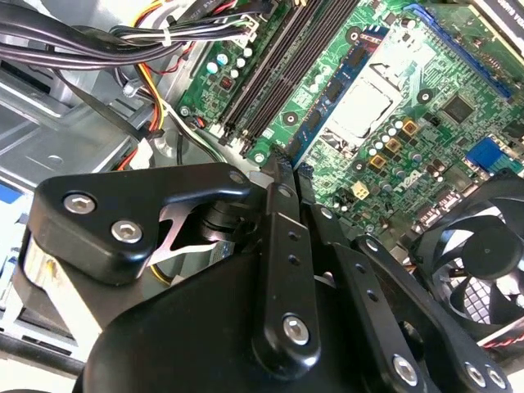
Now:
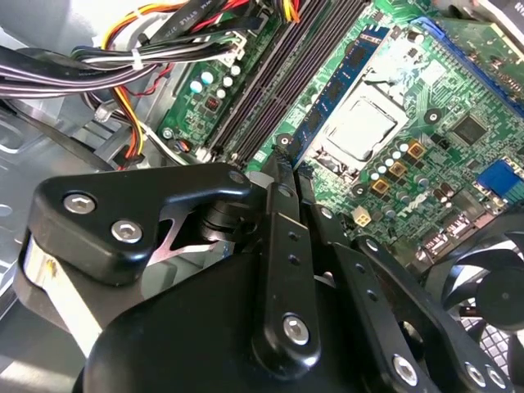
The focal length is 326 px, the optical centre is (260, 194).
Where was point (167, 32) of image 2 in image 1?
[192, 14]
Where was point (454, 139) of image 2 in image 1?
[445, 118]
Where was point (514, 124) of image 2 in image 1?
[499, 104]
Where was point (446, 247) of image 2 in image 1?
[439, 220]
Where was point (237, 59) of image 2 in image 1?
[249, 41]
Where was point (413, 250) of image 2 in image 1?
[409, 223]
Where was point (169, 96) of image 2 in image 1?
[186, 77]
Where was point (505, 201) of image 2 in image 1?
[491, 175]
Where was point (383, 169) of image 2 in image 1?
[380, 145]
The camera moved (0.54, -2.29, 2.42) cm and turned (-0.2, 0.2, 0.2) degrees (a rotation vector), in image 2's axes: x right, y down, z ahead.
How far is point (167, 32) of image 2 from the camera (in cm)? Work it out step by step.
In image 1: (192, 14)
Lens distortion: small
Corrected for the turn = (192, 14) rotated by (0.2, -0.2, -0.2) degrees = (190, 13)
Disparity in x = 190 - 167 = 23 px
Pixels from centre = 190 - 260 = -70 px
Depth = (focal length * move right - pixels from centre * move ahead) / disparity = (326 * 0.54 - (-70) * 2.42) / 23 = (176.04 - (-169.4)) / 23 = 345.44 / 23 = 15.0 cm
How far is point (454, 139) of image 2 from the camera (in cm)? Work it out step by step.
In image 1: (445, 118)
Lens distortion: small
Corrected for the turn = (445, 118) rotated by (0.2, -0.2, -0.2) degrees = (443, 116)
Disparity in y = 116 - 139 = -23 px
Pixels from centre = 116 - 194 = -78 px
Depth = (focal length * move down - pixels from centre * move ahead) / disparity = (326 * (-2.29) - (-78) * 2.42) / (-23) = (-746.54 - (-188.76)) / (-23) = -557.78 / (-23) = 24.3 cm
